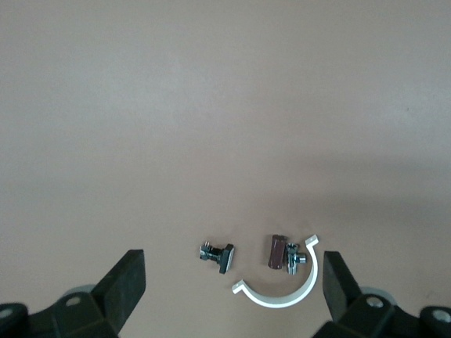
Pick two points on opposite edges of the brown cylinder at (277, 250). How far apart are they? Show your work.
True size ≈ 6.5 cm
Endpoints: (274, 268), (280, 235)
Size in pixels = √((280 - 274)² + (268 - 235)²) = 34 px
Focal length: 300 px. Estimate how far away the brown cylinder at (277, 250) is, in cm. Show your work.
Depth = focal length · true size / size in pixels = 300 · 6.5 / 34 = 57.4 cm
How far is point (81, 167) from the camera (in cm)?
59.9
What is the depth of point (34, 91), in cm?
58.4
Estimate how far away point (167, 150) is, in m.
0.595
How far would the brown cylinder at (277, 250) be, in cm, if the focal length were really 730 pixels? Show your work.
Depth = focal length · true size / size in pixels = 730 · 6.5 / 34 = 139.6 cm
